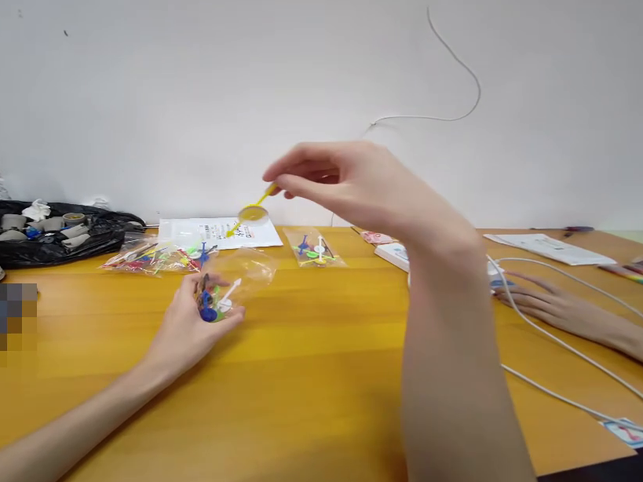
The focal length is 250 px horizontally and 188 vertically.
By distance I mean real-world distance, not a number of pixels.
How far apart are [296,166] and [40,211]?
2.034 ft

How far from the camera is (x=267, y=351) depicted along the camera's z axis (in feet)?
0.998

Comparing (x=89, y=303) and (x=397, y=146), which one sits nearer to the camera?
(x=89, y=303)

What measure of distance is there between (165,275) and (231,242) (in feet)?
0.594

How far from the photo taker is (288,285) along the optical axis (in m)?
0.419

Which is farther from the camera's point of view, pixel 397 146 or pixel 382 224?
pixel 397 146

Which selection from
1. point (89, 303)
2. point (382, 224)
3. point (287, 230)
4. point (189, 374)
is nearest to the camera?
point (382, 224)

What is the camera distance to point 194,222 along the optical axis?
55.2cm

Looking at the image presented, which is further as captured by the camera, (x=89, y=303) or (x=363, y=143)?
(x=89, y=303)

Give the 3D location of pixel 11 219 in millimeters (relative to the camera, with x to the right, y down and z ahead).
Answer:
(-608, -56, 356)

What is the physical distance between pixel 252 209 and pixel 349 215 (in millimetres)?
89

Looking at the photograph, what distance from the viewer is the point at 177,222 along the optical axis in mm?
539

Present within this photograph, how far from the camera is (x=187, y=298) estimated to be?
25.9 cm

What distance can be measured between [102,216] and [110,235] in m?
0.086

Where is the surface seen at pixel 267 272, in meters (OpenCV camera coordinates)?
(-0.065, 0.050, 0.292)

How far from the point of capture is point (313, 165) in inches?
8.45

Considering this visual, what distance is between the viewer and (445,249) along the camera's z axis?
0.161 meters

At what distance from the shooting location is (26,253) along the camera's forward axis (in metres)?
0.320

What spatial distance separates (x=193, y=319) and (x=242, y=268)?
0.093 meters

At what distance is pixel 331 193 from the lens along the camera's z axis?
17.8 cm

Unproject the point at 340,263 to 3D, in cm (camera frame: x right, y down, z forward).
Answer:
(3.5, 6.0, 54.2)

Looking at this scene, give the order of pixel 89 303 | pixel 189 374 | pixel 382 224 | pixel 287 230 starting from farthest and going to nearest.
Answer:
pixel 287 230, pixel 89 303, pixel 189 374, pixel 382 224

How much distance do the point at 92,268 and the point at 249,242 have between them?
31.0 centimetres
